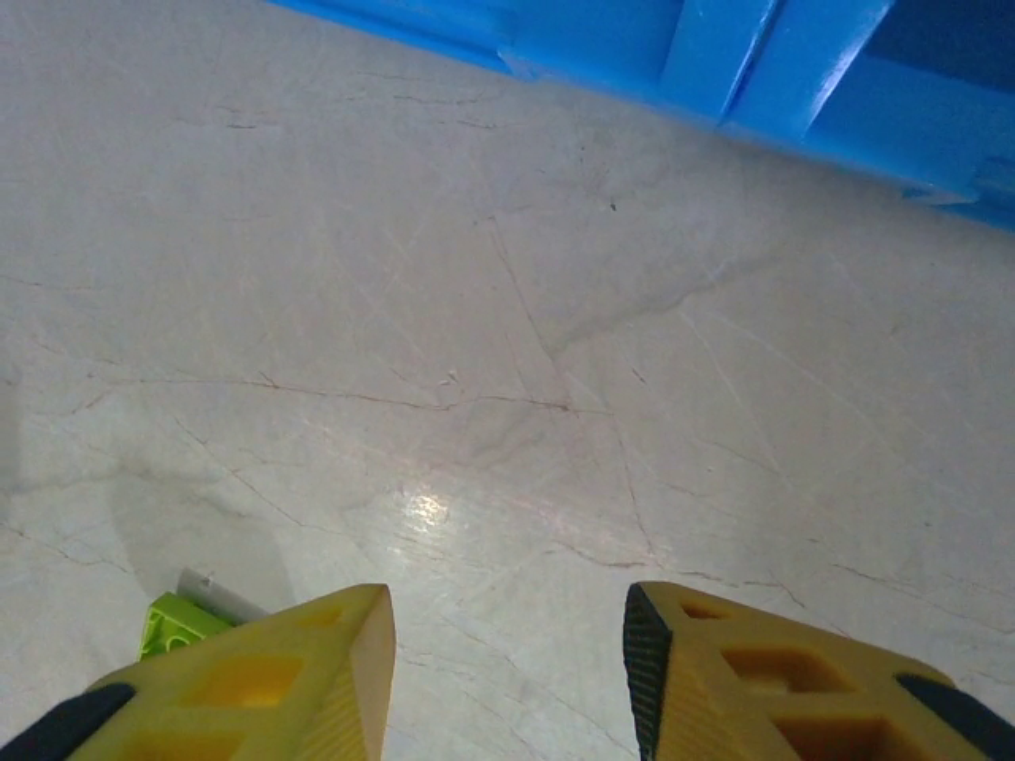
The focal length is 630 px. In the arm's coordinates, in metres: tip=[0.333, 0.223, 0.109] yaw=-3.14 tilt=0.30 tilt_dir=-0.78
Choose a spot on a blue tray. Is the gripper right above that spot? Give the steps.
Blue tray: at (762, 65)
Where the gripper would land: (578, 422)
Gap right in the picture ≈ 0.034 m
Gap up in the picture ≈ 0.080 m
Picture right, in the arm's axes = (cos(yaw), sin(yaw)) = (cos(-3.14), sin(-3.14)) = (-1.000, -0.002)
Picture up, in the arm's axes = (-sin(yaw), cos(yaw)) = (0.002, -1.000)
Move = gap right * picture right + gap up * picture up = 0.034 * (-1.000, -0.002) + 0.080 * (0.002, -1.000) = (-0.034, -0.080) m
Target = tip + move = (0.333, 0.223) + (-0.034, -0.080) = (0.299, 0.143) m
Length of the move = sqrt((-0.034)^2 + (-0.080)^2) = 0.087 m
Lined up (within 0.02 m)? 0.087 >= 0.02, so no
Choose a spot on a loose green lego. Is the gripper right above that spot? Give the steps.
Loose green lego: at (172, 620)
Where the gripper would land: (578, 422)
Gap right in the picture ≈ -0.148 m
Gap up in the picture ≈ -0.084 m
Picture right, in the arm's axes = (cos(yaw), sin(yaw)) = (cos(-3.14), sin(-3.14)) = (-1.000, -0.002)
Picture up, in the arm's axes = (-sin(yaw), cos(yaw)) = (0.002, -1.000)
Move = gap right * picture right + gap up * picture up = -0.148 * (-1.000, -0.002) + (-0.084) * (0.002, -1.000) = (0.148, 0.084) m
Target = tip + move = (0.333, 0.223) + (0.148, 0.084) = (0.481, 0.307) m
Length of the move = sqrt(0.148^2 + 0.084^2) = 0.170 m
Lined up (within 0.02 m)? 0.170 >= 0.02, so no
